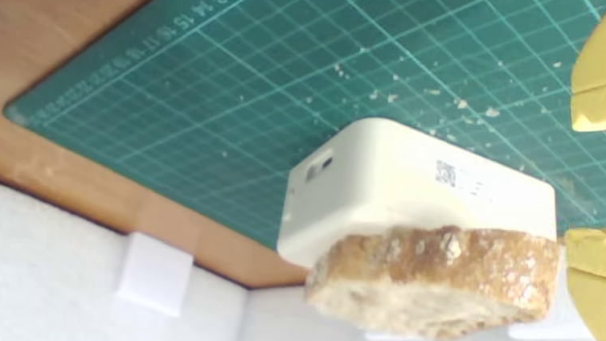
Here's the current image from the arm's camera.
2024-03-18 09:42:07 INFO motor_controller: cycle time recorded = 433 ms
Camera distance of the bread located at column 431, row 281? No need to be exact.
28cm
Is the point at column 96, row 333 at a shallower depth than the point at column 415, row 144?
nope
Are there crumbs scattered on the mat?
Yes, there are.
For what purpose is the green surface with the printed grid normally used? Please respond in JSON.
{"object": "cutting mat", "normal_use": "protecting the work surface beneath while materials are cut on it"}
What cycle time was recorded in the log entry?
The recorded cycle time was 433 ms.
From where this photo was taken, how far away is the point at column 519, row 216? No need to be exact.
34cm
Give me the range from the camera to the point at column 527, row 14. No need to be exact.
25cm
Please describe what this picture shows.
A piece of crusty bread rests against an off-white rounded device on a green gridded cutting mat, with yellow gripper fingers visible at the right edge.
